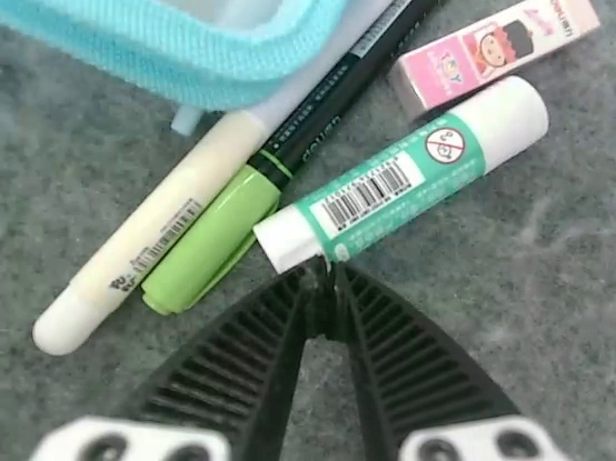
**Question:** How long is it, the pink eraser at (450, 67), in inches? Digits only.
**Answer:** 2.4

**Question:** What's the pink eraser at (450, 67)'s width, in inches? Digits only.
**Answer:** 0.6

